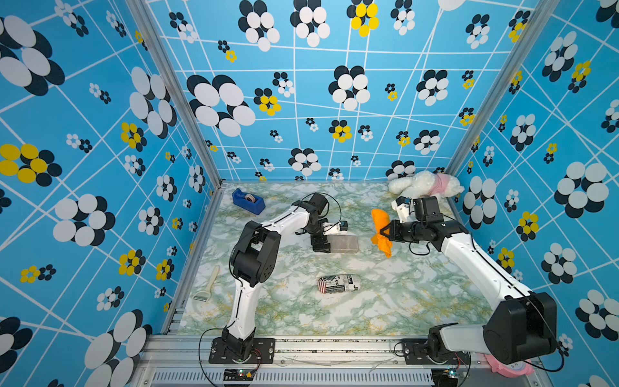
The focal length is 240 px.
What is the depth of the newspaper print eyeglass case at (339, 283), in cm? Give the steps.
Endpoints: (318, 285), (360, 281)
True span ≈ 15.5 cm
Span in the image = √((360 - 318)² + (285 - 281)²) = 42 px
Distance from the camera = focal length · true span / span in the image = 240 · 15.5 / 42 = 88.6 cm
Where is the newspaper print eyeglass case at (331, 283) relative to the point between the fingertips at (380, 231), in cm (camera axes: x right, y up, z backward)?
-17.2, -19.1, -2.1
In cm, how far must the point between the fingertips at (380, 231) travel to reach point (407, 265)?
22.5
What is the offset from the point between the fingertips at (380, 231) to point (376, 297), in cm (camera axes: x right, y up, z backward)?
-0.9, -24.1, -2.4
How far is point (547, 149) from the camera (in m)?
0.714
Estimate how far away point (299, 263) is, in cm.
94.7
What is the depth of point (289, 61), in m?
0.836
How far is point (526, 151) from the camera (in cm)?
79.1
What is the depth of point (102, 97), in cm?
60.1
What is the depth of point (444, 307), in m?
0.838
